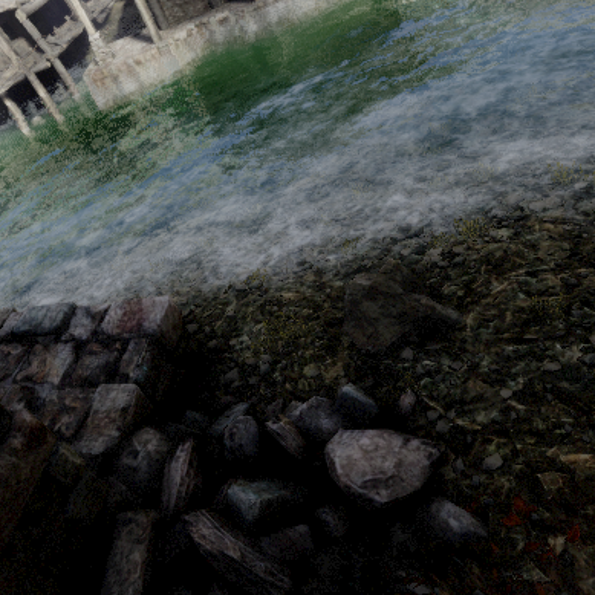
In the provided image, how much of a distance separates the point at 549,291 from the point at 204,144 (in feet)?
36.5

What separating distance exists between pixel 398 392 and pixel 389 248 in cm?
288

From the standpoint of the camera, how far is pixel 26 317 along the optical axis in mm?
6213

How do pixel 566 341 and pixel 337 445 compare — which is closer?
pixel 337 445

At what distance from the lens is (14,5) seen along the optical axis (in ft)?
67.4

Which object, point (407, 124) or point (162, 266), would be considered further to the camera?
point (407, 124)

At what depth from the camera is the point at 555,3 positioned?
12.2m

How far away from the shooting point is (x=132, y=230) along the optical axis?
11.6 metres

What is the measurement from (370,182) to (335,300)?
350 centimetres

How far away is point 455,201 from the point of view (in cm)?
774

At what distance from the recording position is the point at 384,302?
5.89 m

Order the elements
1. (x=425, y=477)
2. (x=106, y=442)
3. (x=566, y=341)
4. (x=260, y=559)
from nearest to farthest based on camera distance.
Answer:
(x=260, y=559), (x=425, y=477), (x=106, y=442), (x=566, y=341)

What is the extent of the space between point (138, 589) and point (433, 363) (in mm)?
3321

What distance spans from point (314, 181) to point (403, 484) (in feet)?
23.6

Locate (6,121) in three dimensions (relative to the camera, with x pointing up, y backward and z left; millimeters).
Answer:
(9766, -24450, 16138)

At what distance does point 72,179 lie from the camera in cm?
1615

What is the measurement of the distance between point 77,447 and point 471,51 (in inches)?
497

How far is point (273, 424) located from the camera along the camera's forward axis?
438 cm

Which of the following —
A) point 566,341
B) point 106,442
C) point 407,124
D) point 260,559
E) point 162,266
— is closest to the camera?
point 260,559

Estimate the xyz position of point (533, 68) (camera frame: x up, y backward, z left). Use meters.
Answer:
(4.98, -10.76, -5.02)

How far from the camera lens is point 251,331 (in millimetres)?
6758

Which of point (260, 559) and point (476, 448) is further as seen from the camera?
point (476, 448)

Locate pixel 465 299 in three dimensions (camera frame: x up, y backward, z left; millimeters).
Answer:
(25, -5922, -1879)
